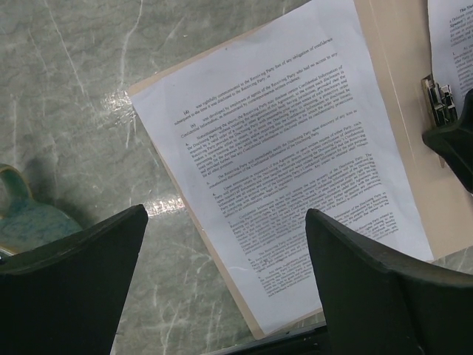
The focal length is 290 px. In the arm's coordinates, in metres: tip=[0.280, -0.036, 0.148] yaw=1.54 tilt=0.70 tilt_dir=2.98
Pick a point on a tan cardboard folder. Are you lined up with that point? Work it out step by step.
Tan cardboard folder: at (395, 26)
Where the gripper would land if it went straight down: (216, 170)
Error right in the image ≈ 0.168 m
Error up in the image ≈ 0.136 m
Image right, in the arm's axes = (cos(yaw), sin(yaw)) = (cos(1.54), sin(1.54)) = (0.031, 1.000)
Image up, in the arm's axes = (-sin(yaw), cos(yaw)) = (-1.000, 0.031)
Move = error right × image right + error up × image up = 0.168 × (0.031, 1.000) + 0.136 × (-1.000, 0.031) = (-0.131, 0.172) m
New position = tip + move = (0.280, -0.036) + (-0.131, 0.172) = (0.149, 0.136) m
Length of the move = √((-0.131)² + 0.172²) = 0.216 m
Lined up (within 0.02 m)? 0.216 ≥ 0.02, so no
